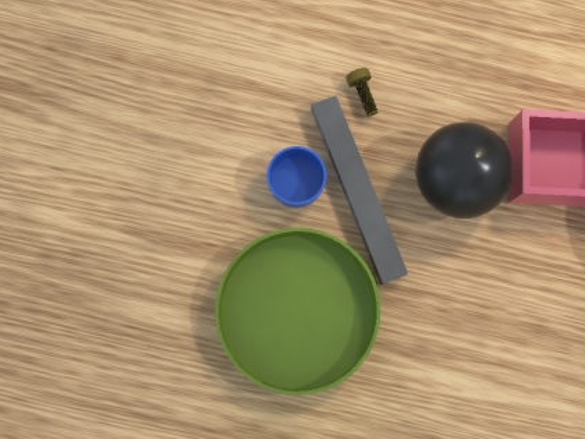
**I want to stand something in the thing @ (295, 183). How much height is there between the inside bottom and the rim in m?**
0.016

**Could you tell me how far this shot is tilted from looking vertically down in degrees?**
9

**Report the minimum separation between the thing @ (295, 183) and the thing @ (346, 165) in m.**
0.008

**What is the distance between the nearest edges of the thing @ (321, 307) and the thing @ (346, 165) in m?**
0.004

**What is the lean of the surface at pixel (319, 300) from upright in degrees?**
90

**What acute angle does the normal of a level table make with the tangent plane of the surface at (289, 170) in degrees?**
90

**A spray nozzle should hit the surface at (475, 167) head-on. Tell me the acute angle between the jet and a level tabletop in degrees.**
80

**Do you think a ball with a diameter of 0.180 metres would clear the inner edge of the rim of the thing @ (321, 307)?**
no

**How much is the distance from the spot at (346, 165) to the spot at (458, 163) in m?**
0.074

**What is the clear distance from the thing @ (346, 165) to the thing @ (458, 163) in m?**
0.025

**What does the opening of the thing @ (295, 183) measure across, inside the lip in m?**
0.032

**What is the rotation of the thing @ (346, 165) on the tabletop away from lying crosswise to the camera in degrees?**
69

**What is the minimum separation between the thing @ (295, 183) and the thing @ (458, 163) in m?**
0.052

